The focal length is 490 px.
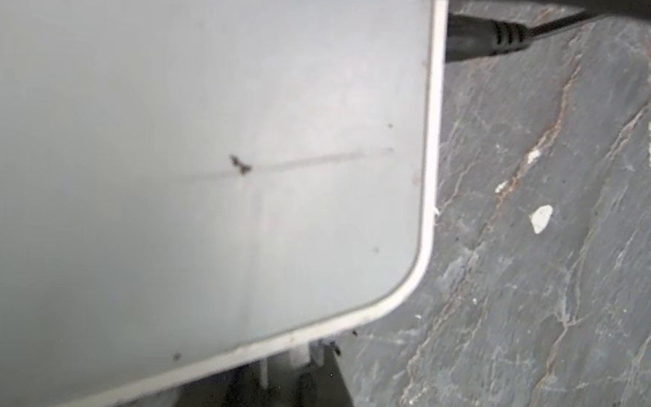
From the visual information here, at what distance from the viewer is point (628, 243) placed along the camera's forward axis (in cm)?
16.0

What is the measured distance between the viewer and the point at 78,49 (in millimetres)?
54

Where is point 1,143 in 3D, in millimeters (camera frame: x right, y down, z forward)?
(-37, -6, 53)

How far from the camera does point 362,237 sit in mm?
79

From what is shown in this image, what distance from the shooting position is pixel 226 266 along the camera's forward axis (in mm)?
69

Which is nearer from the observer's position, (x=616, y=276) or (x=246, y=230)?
(x=246, y=230)

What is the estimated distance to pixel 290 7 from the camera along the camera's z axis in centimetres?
6.4

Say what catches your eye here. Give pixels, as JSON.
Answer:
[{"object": "black power lead", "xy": [488, 38]}]

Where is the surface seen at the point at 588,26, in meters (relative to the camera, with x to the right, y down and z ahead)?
(0.064, -0.041, 0.122)

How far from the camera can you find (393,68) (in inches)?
2.94

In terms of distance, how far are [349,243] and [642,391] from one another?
15.8cm

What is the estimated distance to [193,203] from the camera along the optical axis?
2.55 inches

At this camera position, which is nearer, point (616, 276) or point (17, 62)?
point (17, 62)

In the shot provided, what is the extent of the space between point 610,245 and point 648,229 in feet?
0.059

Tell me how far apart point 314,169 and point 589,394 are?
0.140m

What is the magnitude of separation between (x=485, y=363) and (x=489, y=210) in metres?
0.040

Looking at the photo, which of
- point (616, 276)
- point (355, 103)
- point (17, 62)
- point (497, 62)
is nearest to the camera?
point (17, 62)

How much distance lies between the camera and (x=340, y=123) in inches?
2.86
